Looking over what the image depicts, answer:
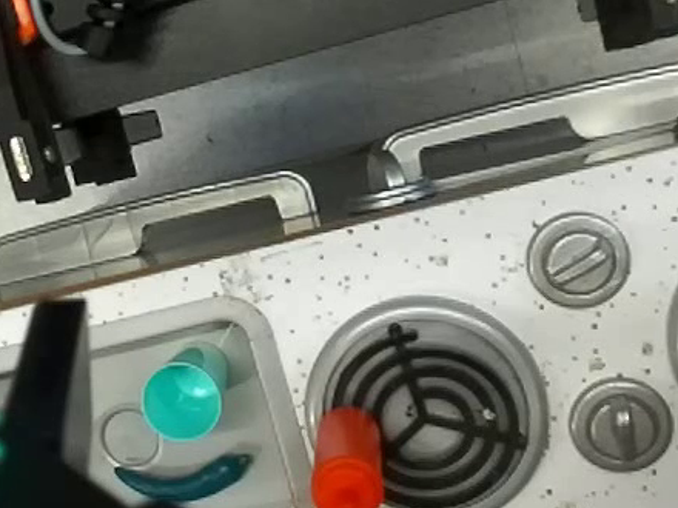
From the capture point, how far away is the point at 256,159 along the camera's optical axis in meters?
1.198

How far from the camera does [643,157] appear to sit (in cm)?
61.5

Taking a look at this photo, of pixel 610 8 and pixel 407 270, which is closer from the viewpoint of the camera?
pixel 610 8

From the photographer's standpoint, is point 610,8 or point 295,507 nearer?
point 610,8

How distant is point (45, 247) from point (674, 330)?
418mm

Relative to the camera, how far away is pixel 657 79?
714mm

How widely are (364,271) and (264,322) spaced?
0.214 ft

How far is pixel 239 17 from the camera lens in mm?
488

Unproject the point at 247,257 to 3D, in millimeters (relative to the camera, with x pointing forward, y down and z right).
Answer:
(645, 2, -53)

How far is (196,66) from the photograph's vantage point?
1.624 feet

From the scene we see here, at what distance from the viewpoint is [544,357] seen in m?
0.636

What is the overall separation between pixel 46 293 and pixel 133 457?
114mm

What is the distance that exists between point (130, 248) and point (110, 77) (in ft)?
0.902

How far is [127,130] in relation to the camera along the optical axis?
59.8 centimetres

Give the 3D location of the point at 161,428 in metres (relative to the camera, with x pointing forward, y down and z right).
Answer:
(0.644, 0.100, -0.103)

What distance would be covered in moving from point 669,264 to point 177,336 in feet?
0.911

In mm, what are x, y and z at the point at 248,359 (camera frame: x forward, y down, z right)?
(662, 62, -54)

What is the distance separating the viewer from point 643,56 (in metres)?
1.133

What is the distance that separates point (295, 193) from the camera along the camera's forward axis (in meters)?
0.756

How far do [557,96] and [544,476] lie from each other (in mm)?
248
